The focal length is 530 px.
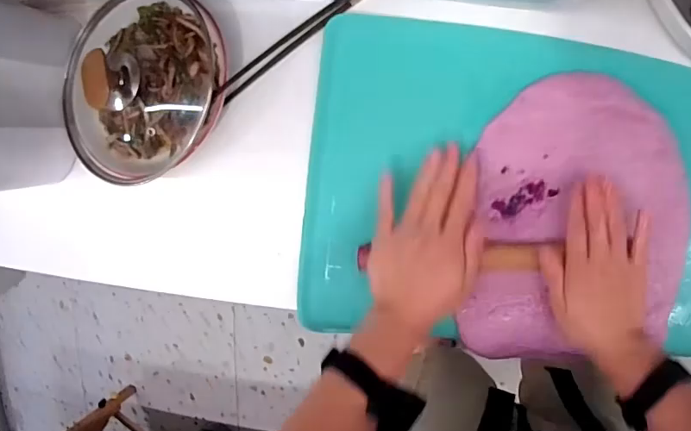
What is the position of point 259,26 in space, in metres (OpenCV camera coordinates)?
(-0.097, -0.201, 0.538)

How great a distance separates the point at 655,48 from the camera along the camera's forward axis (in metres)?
0.453

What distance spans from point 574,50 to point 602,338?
0.925 feet

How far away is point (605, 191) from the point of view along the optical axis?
1.424ft

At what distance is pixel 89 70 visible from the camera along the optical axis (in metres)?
0.464

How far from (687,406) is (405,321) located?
0.263 metres

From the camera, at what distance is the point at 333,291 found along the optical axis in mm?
541

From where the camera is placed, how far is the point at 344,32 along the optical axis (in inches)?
19.89

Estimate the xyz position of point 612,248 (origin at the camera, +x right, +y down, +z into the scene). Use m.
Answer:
(0.239, 0.027, 0.435)

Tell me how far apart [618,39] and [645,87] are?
0.059m

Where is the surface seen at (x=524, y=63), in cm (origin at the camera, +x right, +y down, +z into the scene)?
(17.0, -15.2, 48.2)

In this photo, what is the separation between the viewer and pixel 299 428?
383 mm

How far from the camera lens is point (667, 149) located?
0.449 meters

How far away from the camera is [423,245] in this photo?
1.557ft

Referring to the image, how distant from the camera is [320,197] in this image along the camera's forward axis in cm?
53.2
